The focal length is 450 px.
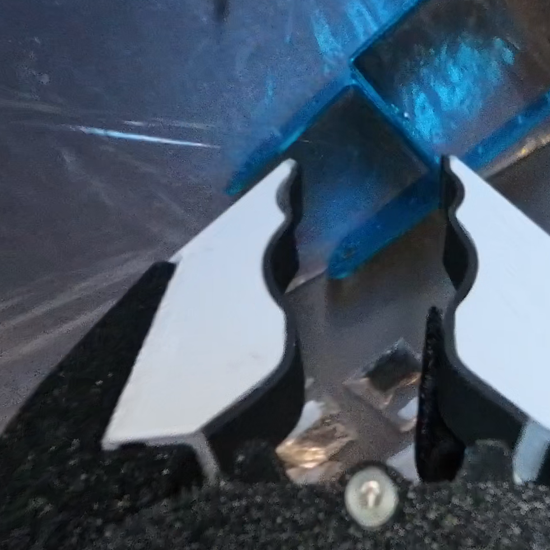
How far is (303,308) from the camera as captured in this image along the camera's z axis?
0.719 ft

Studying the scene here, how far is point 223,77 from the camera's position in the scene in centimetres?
16.2

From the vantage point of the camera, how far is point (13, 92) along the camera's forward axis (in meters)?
0.168

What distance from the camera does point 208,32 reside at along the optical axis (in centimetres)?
15.4

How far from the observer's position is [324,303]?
21.8 cm
